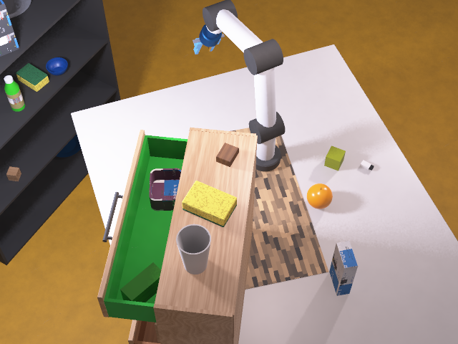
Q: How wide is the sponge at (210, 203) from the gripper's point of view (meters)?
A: 0.08
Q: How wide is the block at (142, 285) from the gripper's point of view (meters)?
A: 0.06
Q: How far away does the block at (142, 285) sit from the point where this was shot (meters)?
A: 1.67
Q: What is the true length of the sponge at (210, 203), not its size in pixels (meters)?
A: 0.12
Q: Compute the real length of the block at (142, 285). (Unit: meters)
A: 0.10
